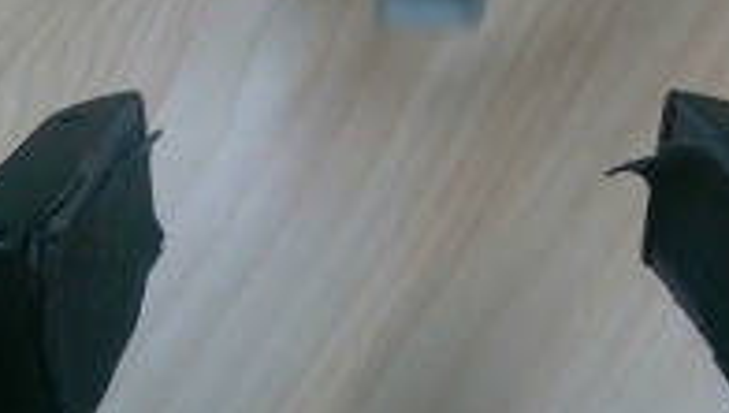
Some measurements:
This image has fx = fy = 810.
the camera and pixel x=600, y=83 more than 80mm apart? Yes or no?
Yes
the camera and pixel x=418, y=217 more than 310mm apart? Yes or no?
No
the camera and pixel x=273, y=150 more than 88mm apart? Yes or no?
Yes
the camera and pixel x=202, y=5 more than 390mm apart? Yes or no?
No
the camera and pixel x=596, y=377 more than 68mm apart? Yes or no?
Yes
